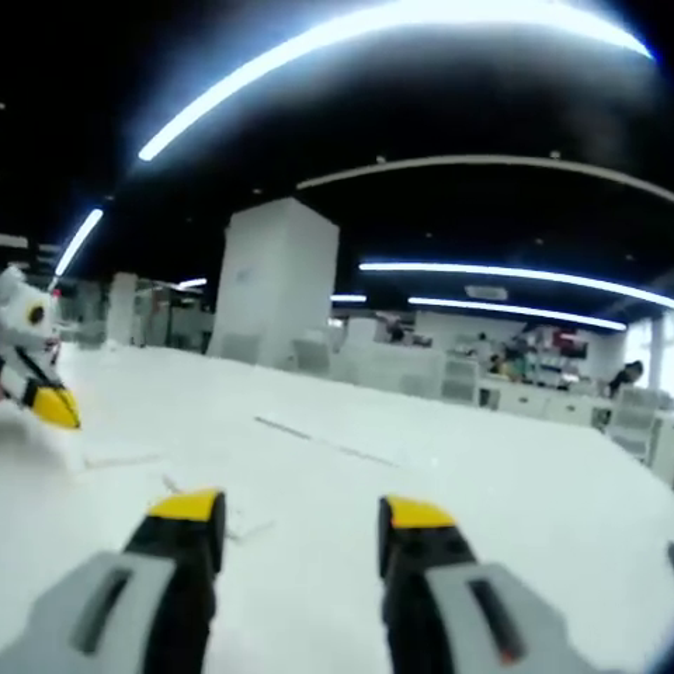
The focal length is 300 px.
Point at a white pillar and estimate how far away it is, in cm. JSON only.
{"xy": [278, 270], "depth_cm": 304.0}
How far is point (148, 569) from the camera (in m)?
0.05
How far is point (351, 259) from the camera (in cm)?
463.5
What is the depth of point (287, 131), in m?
2.09
